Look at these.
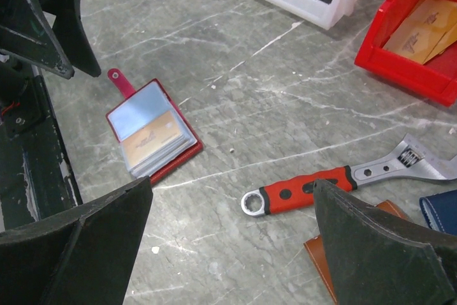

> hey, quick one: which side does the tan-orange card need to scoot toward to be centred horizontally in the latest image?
right
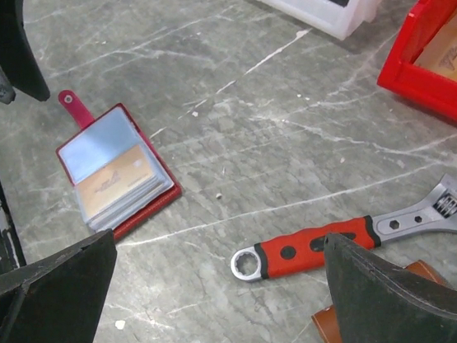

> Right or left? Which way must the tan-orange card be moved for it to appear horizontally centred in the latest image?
right
